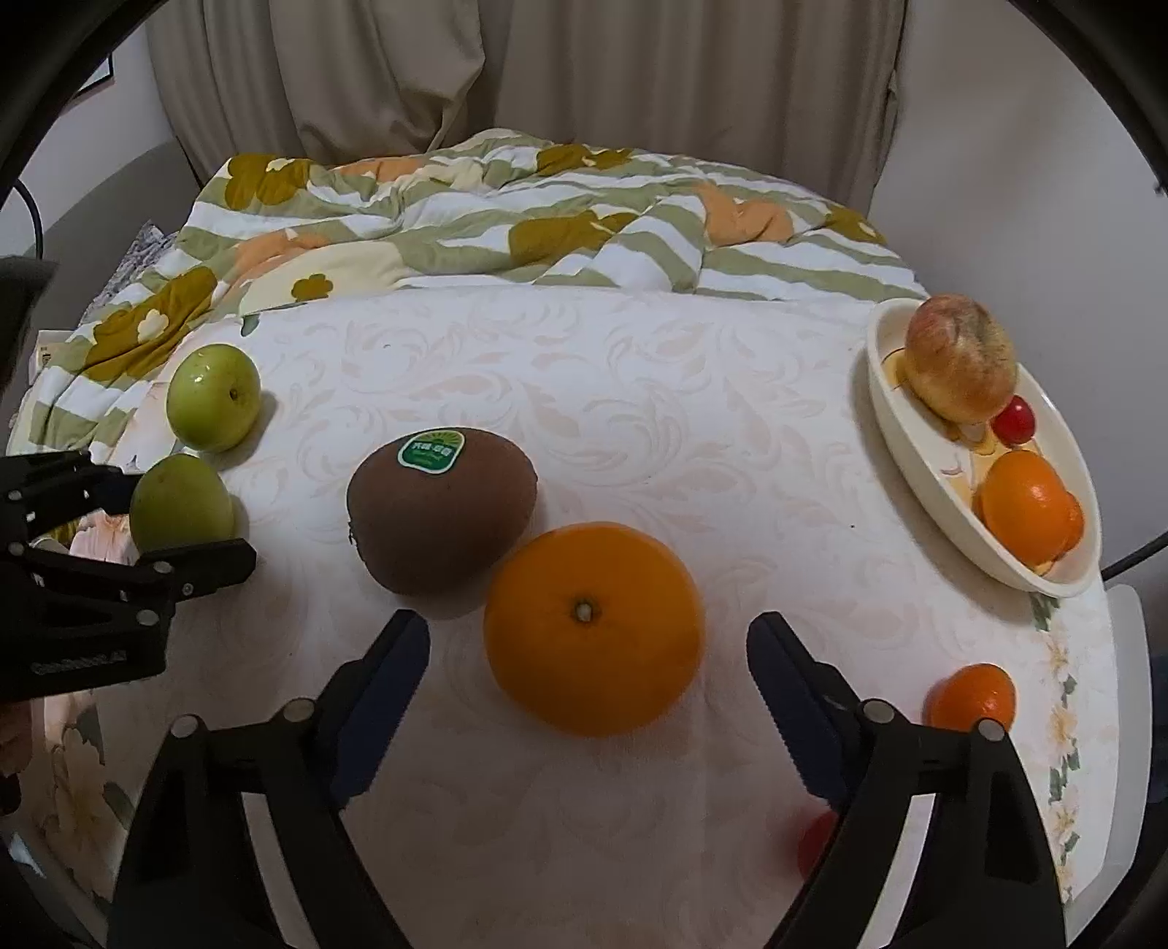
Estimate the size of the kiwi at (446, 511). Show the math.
Physical size ~ 4.9 cm
Endpoints: (405, 437), (482, 576)
Size in pixels = sqrt((482 - 405)**2 + (576 - 437)**2) = 159 px
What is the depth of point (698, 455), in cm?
17.9
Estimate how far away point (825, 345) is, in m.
0.224
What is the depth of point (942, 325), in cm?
15.7
